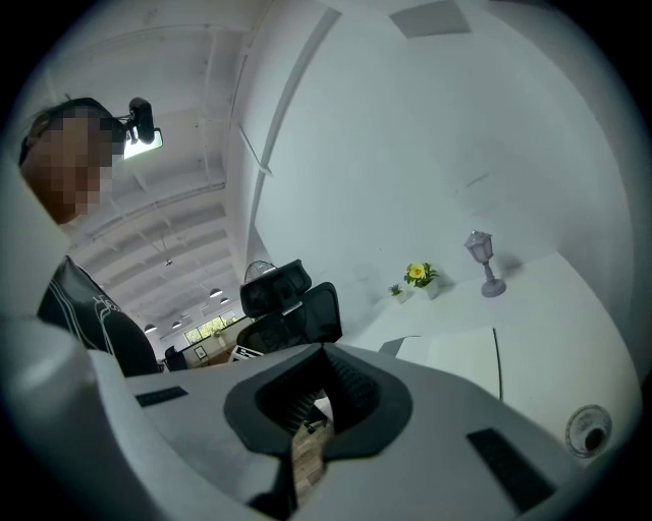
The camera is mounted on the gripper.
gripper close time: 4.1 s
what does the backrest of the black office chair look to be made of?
Black mesh, probably with a plastic frame.
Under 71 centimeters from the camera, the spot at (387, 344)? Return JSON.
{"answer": true}
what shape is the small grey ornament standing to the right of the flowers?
It's shaped like a miniature street lamp, with a lantern head on a post and a round base.
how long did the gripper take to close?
The gripper took 4.1 s to close.
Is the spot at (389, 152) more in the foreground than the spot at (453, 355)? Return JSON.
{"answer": false}
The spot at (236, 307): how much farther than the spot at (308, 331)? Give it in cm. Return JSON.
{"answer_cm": 385.1}
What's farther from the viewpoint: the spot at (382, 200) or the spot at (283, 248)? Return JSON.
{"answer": "spot at (283, 248)"}
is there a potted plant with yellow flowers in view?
Yes, there's a small pot with yellow flowers on the white surface.
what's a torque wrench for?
It tightens a bolt or nut to a specific torque.
